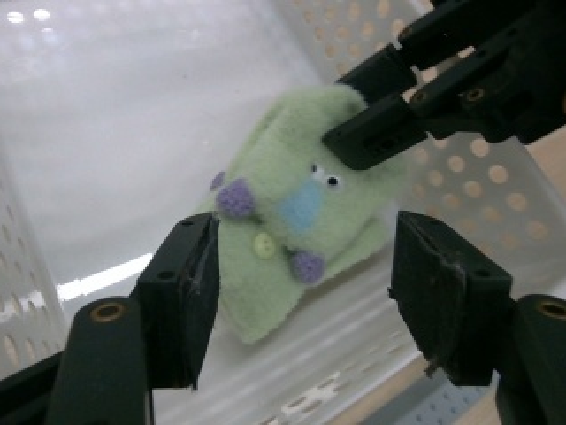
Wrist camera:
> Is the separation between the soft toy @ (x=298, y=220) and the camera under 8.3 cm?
no
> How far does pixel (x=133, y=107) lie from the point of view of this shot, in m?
It's 0.213 m away.
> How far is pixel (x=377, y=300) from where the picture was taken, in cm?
21.4 cm from the camera.
